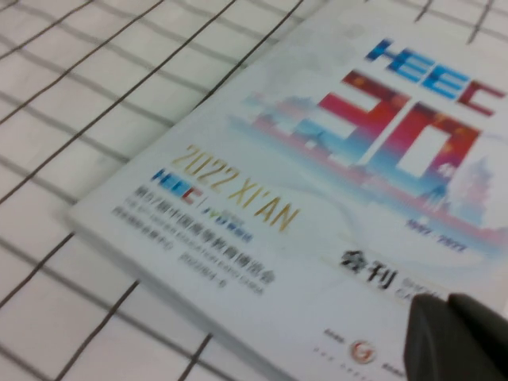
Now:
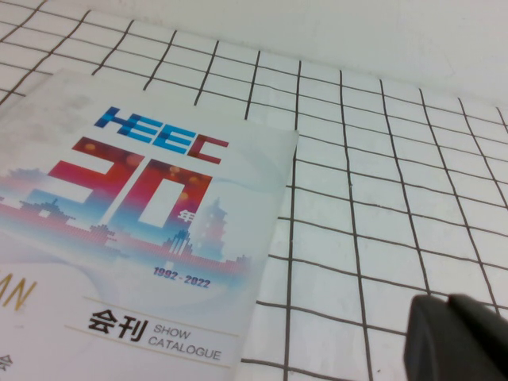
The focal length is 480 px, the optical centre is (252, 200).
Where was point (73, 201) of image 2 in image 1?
[337, 136]
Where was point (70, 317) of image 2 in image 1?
[325, 249]
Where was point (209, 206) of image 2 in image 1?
[473, 164]
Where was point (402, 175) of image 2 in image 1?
out of view
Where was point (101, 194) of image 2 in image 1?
[364, 133]
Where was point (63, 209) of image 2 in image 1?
[327, 143]
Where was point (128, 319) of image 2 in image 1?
[378, 265]
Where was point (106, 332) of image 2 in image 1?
[356, 272]
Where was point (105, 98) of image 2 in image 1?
[378, 29]
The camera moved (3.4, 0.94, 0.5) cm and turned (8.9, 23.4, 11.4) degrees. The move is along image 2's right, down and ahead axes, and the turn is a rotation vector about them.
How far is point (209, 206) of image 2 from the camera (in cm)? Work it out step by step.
Match in image 1: (473, 164)
Lens distortion: small
With the camera's turn undone = (473, 164) rotated by (-8.9, -23.4, -11.4) degrees = (260, 219)
Shift in x = 260 - 209 = 51 px
Pixels from centre = 260 - 252 = 8 px
Depth = (focal length * move right - pixels from centre * move ahead) / shift = (480 * 3.4 - 8 * 0.5) / 51 = (1632 - 4) / 51 = 1628 / 51 = 31.9 cm
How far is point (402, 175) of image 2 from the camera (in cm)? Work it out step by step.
Match in image 1: out of view, so can't triangulate
Depth by eye: about 42.8 cm
